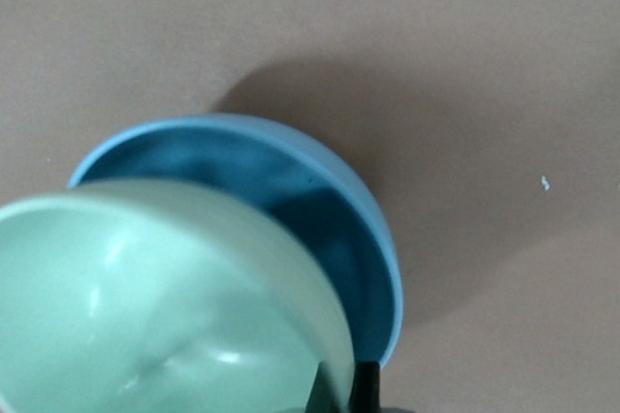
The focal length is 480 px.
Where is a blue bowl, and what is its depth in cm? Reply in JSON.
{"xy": [315, 213], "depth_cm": 20.3}
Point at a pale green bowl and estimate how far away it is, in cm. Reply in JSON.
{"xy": [155, 322], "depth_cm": 19.2}
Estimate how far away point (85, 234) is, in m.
0.16
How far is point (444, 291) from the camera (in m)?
0.23
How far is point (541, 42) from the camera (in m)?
0.17
